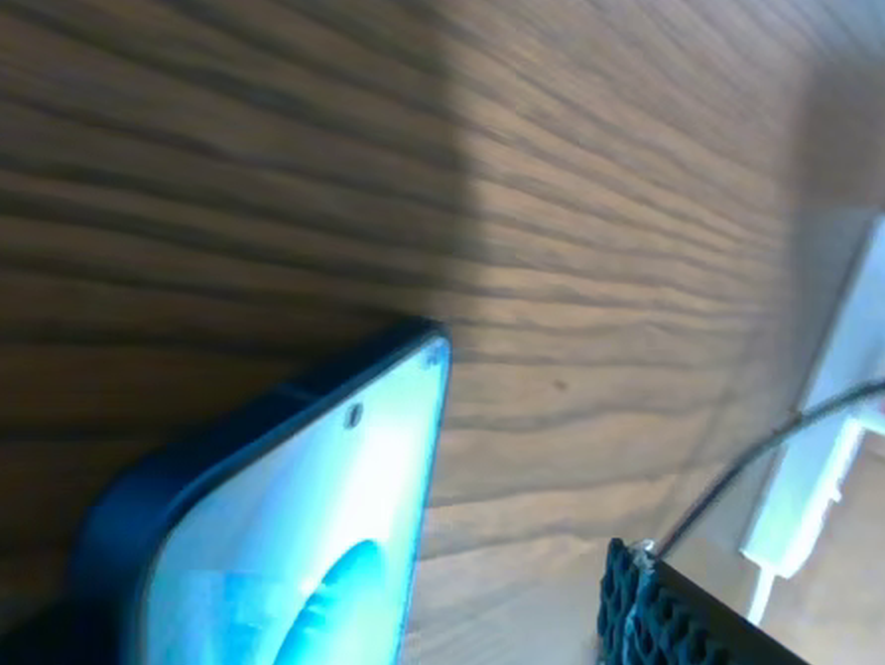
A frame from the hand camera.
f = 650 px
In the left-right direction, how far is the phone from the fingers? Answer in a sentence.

The lateral shift required before the jaws line up with the phone is 2.1 centimeters to the left.

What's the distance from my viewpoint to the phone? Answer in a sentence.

In camera coordinates, the phone has a depth of 8.7 centimeters.

